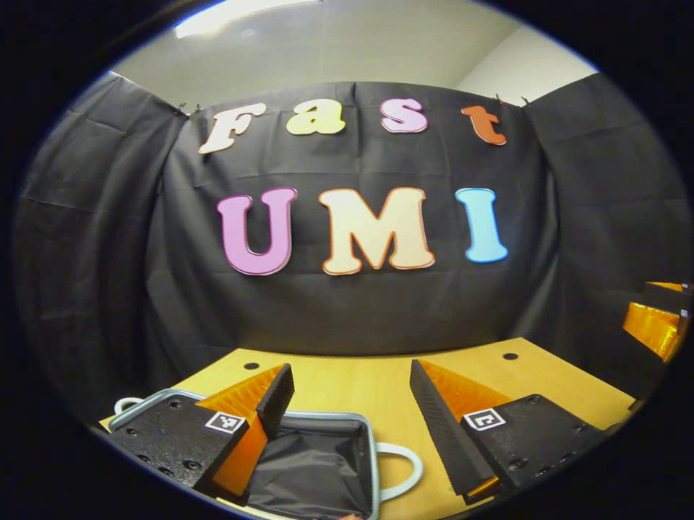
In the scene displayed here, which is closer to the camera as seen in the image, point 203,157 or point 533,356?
point 533,356

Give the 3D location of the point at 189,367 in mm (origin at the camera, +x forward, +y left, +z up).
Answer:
(760, 719, -543)

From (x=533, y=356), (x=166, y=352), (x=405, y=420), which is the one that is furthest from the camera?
(x=166, y=352)

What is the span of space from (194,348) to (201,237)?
1.769ft

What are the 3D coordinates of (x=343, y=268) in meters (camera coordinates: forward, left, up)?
(0.721, 0.010, -0.029)

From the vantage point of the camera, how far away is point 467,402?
0.082m

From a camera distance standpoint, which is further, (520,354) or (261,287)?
(261,287)

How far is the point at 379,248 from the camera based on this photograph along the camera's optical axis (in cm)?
71.2

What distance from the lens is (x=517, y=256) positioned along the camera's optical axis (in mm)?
643

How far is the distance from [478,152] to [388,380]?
939mm

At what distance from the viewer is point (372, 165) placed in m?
0.737

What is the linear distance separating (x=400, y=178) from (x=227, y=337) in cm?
94.0

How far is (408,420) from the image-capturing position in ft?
1.135

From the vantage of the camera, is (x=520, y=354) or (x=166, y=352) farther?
(x=166, y=352)

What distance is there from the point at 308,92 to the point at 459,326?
125.3 centimetres

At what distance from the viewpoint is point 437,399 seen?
0.291 ft

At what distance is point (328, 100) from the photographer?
2.496 ft

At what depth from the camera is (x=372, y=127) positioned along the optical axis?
2.458 feet

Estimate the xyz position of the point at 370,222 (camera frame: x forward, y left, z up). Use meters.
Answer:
(0.714, -0.073, 0.135)

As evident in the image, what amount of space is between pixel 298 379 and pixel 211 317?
49.2cm

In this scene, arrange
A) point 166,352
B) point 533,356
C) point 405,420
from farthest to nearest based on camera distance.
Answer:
point 166,352 → point 533,356 → point 405,420

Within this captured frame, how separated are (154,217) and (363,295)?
3.193ft

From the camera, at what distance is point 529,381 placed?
358 millimetres
